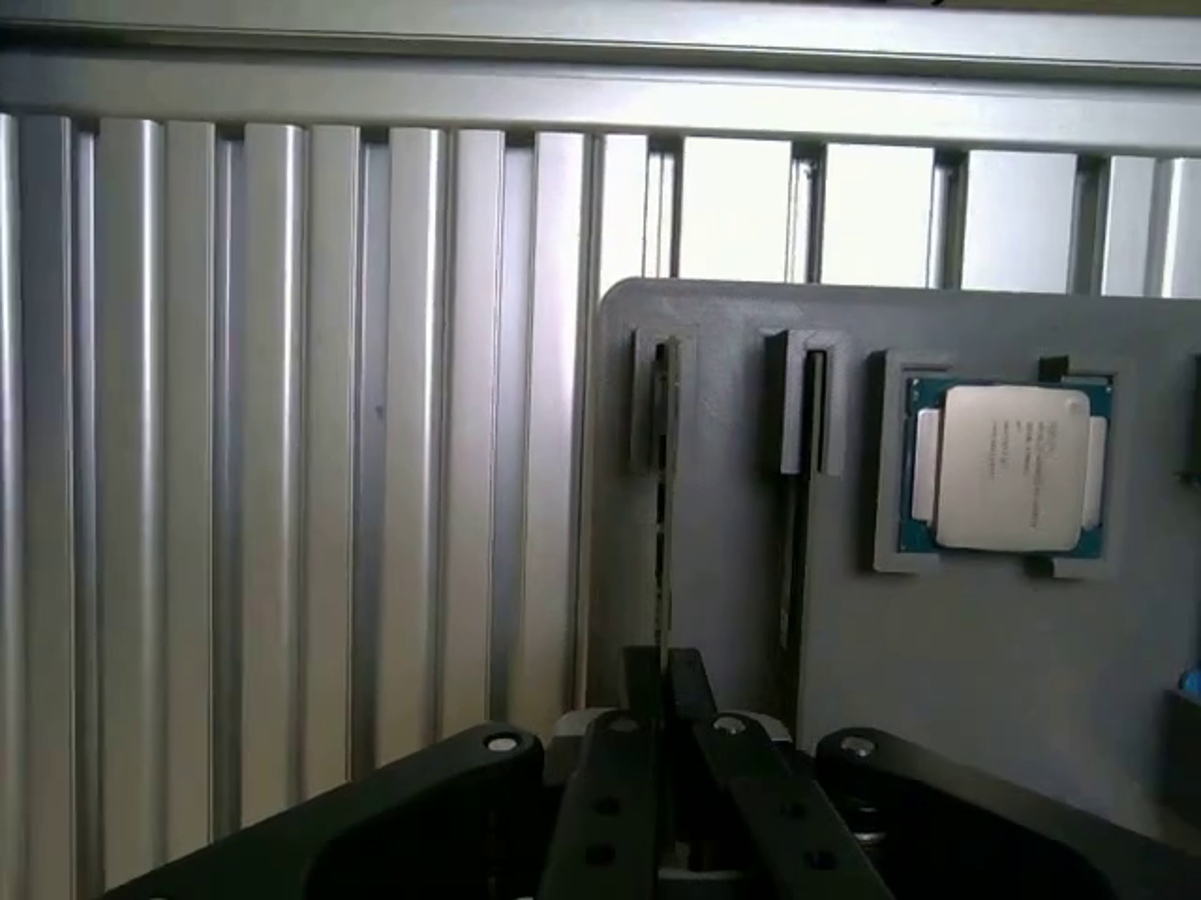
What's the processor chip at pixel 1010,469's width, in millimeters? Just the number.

38

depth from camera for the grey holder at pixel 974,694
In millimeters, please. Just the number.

202

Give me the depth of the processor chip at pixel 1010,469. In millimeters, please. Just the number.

186

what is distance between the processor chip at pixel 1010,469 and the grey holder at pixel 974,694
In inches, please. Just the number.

2.5

